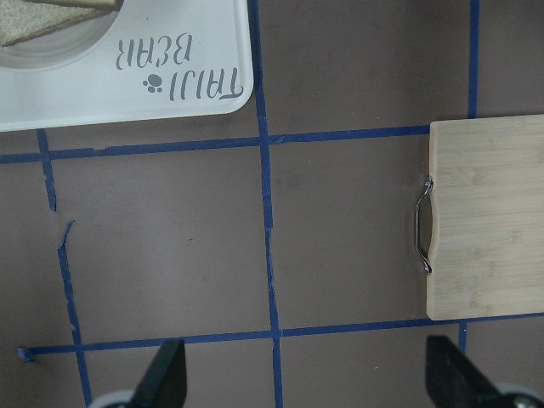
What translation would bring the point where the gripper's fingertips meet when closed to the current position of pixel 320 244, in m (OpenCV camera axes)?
(0.043, -0.010, 0.310)

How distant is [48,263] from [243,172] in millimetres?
252

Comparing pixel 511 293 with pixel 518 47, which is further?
pixel 511 293

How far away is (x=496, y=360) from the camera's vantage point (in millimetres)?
508

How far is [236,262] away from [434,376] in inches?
13.72

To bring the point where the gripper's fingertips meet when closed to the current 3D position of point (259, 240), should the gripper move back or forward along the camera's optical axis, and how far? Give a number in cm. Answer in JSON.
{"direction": "forward", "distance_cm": 30.7}

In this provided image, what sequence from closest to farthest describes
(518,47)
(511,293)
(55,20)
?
(55,20), (518,47), (511,293)

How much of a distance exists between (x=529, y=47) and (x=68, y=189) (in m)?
0.534

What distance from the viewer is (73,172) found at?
44.0cm

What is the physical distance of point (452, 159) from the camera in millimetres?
437

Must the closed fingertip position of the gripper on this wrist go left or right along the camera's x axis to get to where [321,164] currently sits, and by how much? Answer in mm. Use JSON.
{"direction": "right", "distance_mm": 43}

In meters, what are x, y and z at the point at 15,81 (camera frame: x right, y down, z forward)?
(-0.275, -0.131, 0.418)

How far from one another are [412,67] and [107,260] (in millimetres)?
409

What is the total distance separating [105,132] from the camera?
0.434 metres

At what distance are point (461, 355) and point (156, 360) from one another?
0.325ft

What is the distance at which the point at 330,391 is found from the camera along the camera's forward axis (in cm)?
51.1

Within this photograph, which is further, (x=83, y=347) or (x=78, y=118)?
(x=83, y=347)

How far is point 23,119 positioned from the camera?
1.397 feet

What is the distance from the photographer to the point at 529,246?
0.460 meters

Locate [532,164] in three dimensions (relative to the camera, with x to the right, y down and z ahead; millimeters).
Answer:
(289, -44, 440)

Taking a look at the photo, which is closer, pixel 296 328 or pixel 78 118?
pixel 78 118

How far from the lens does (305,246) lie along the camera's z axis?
0.470 metres

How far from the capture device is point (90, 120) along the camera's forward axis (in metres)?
0.425

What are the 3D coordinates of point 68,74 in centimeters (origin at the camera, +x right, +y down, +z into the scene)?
(-21.8, -13.8, 41.9)

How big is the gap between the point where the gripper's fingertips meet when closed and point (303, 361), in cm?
37.0

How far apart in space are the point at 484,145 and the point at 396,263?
0.166 metres

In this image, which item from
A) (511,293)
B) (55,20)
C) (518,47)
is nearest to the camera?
(55,20)
